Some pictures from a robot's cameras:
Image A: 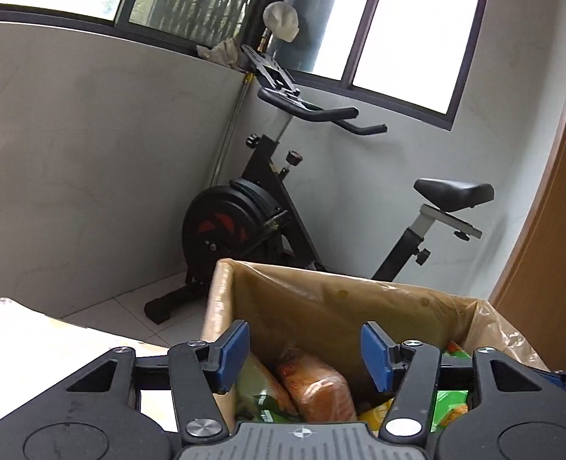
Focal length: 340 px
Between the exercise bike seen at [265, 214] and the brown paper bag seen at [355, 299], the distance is 89.0 cm.
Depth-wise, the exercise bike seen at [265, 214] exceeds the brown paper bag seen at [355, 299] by 87.3 cm.
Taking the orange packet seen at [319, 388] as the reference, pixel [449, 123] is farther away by 90.6 cm.
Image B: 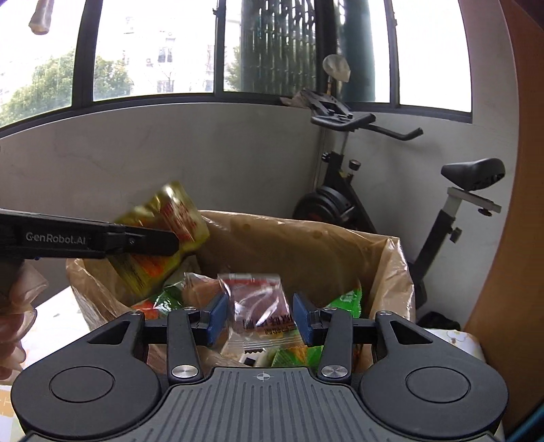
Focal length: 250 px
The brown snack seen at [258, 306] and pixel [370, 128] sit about 122.2 cm from each other.
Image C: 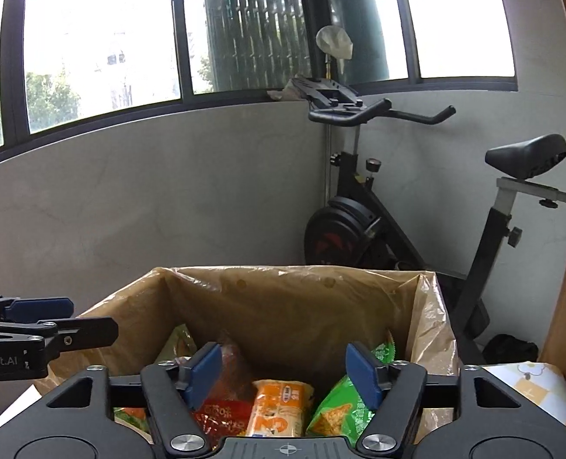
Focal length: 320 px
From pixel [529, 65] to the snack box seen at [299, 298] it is 105.8 cm.
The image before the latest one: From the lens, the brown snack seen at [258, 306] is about 14.6 cm away.
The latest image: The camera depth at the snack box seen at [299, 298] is 28.7 cm.
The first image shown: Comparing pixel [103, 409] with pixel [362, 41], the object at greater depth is pixel [362, 41].
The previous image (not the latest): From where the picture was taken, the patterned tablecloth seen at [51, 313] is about 40.9 cm away.
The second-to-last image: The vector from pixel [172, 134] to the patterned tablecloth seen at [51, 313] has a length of 92.9 cm.
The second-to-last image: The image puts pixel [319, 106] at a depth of 99.5 cm.
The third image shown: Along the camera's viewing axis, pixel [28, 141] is 95.5 cm out.
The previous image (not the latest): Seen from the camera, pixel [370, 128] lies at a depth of 108.1 cm.
